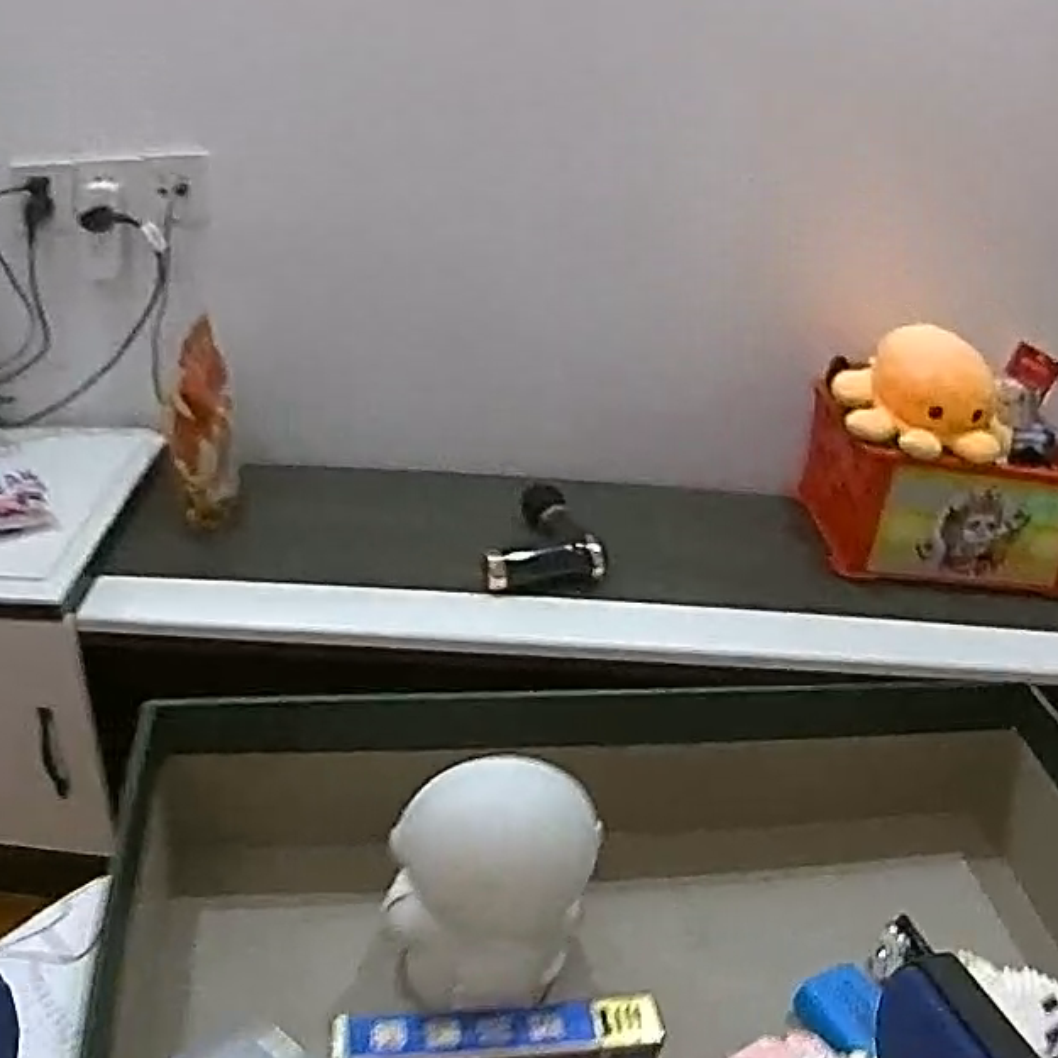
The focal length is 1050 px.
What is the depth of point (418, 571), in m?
1.059
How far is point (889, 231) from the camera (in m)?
1.078
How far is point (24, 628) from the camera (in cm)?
96.6
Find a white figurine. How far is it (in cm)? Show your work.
Position in the image: (495, 843)
Edges: (398, 874), (580, 894)
Apparent span = √((580 - 398)² + (894 - 874)²) = 183 px
Real span ≈ 4.3 cm
Depth = focal length × real span / apparent span = 1050 × 4.3 / 183 = 24.7 cm
